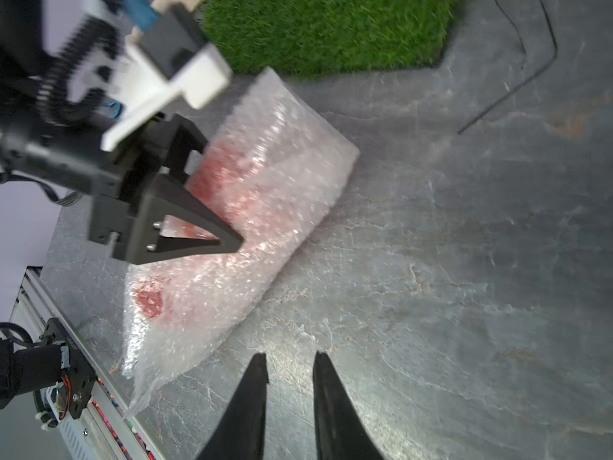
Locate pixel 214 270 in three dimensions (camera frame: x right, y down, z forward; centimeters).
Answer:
(-7.8, 3.2, 21.2)

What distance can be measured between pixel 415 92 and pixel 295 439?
30.7cm

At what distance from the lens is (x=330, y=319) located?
0.775ft

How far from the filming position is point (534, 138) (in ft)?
0.64

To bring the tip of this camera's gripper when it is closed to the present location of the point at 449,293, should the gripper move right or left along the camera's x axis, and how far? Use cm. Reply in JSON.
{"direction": "right", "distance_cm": 11.2}

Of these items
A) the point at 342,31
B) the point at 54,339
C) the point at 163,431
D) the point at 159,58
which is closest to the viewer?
the point at 159,58

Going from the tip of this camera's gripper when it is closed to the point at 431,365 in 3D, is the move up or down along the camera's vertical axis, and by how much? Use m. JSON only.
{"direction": "down", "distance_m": 0.044}

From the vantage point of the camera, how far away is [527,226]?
18.8 centimetres

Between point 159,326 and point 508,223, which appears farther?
point 159,326

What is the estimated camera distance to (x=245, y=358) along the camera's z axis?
0.27 meters

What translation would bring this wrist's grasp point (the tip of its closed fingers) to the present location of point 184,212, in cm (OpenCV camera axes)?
(-7.4, -5.9, 6.8)

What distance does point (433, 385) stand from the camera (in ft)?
0.65

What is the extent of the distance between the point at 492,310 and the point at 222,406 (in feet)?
0.86

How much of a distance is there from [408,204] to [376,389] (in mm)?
142

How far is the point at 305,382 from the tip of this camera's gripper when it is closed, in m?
0.16

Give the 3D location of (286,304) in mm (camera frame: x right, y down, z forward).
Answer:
(-21, 69, 258)

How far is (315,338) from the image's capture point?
240 mm

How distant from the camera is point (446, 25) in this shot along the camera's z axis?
22.1 centimetres

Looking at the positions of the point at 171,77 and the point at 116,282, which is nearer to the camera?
the point at 171,77

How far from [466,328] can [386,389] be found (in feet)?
0.24

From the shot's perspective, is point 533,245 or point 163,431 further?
point 163,431

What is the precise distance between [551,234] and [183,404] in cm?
37.7

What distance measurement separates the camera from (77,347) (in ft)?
1.37

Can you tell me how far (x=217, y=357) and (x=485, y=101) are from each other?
0.34 meters

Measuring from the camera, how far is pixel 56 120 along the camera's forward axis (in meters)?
0.13

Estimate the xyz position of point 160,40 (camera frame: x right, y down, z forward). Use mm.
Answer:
(-78, -93, 129)

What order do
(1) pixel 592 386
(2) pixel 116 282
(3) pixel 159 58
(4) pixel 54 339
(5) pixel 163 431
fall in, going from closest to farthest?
(3) pixel 159 58
(1) pixel 592 386
(5) pixel 163 431
(2) pixel 116 282
(4) pixel 54 339
